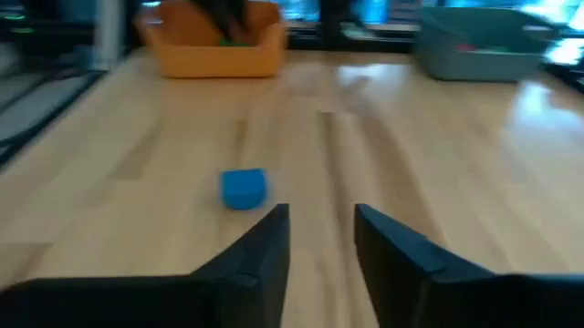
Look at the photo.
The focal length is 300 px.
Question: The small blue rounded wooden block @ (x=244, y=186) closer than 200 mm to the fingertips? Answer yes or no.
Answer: yes

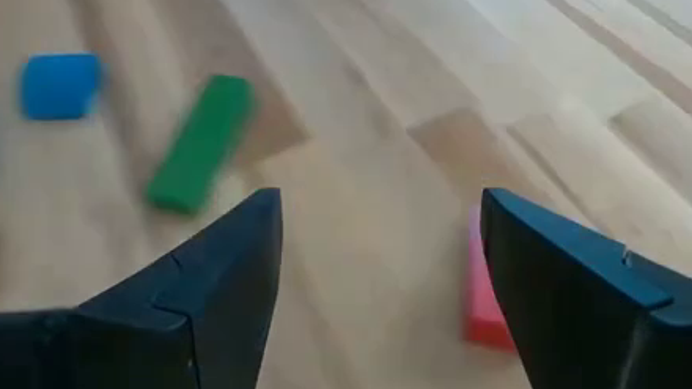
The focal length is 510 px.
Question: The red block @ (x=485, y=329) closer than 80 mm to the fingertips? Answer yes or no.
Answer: no

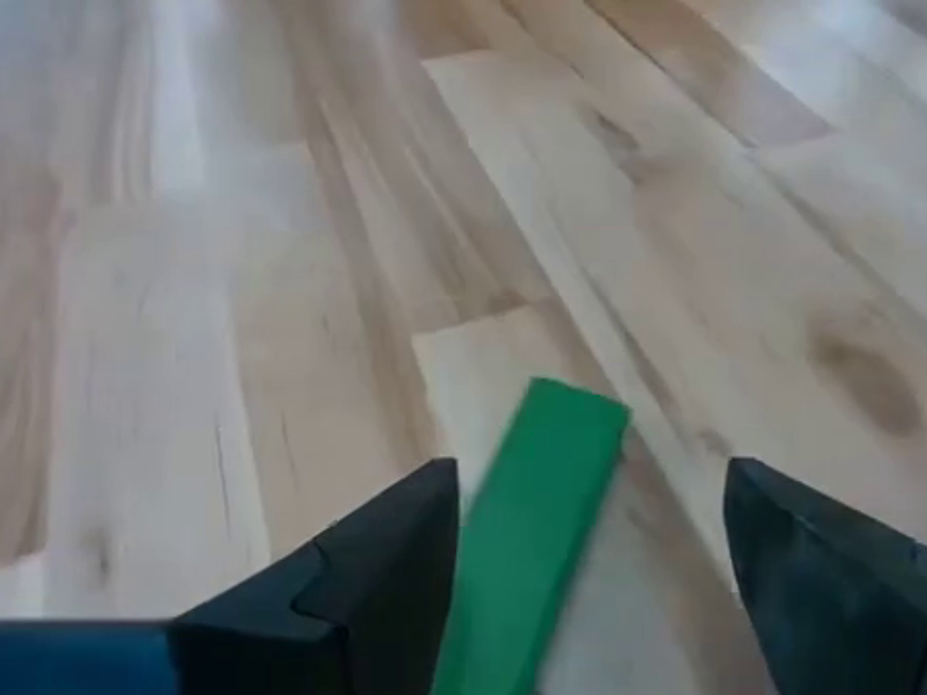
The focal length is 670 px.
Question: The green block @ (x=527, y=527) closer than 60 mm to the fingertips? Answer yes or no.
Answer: yes

